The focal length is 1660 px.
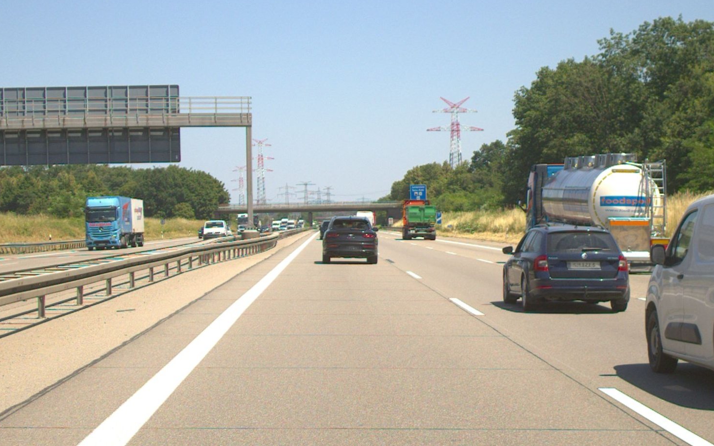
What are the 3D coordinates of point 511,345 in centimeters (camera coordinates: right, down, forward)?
(192, 151, 2073)

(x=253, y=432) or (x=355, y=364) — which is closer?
(x=253, y=432)

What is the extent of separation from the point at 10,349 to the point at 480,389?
6.77 metres

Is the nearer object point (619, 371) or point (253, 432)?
point (253, 432)

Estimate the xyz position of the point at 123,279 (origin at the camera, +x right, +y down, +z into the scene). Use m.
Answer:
(-4.73, 1.14, 33.64)

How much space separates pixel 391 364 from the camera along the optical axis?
700 inches

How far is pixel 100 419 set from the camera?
1274 centimetres

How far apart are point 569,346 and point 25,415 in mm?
9255

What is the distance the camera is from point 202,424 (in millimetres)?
12454

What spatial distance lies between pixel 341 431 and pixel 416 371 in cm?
497

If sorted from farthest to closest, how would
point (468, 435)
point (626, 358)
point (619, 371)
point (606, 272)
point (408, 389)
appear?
point (606, 272)
point (626, 358)
point (619, 371)
point (408, 389)
point (468, 435)

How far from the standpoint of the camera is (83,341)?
20.6 m

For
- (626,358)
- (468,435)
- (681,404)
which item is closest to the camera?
(468,435)

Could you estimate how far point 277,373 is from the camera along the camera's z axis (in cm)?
1667

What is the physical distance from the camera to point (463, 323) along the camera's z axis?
2502 centimetres

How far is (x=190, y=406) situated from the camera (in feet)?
44.8

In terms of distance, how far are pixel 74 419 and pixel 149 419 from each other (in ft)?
1.90

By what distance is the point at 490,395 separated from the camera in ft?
48.3

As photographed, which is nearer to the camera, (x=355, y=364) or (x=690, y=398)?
(x=690, y=398)

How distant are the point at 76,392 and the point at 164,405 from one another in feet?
4.21

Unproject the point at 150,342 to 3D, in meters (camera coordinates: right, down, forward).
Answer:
(-2.57, 1.48, 20.68)

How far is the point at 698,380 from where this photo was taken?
15.2 m

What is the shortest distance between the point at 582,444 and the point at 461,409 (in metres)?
2.25
